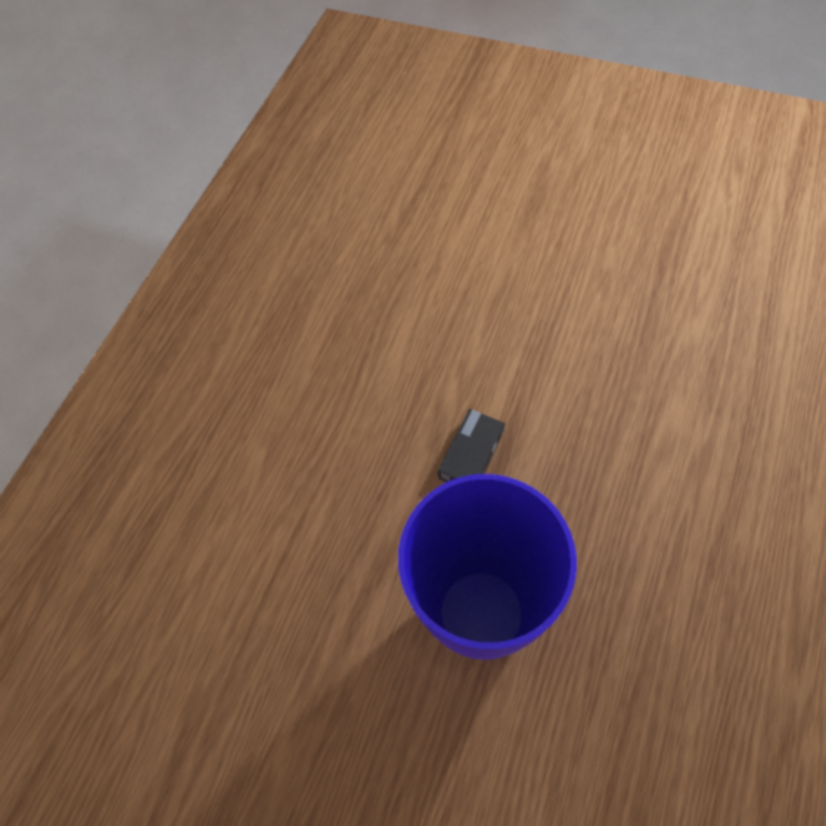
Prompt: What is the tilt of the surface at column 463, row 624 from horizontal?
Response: 0°

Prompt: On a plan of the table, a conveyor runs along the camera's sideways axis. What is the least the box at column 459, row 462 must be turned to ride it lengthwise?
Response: 64°

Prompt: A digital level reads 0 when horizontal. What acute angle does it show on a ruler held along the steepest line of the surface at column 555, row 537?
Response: 87°

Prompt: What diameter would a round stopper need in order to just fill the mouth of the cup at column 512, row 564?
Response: 9.3 cm

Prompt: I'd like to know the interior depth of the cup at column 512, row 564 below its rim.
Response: 15.5 cm

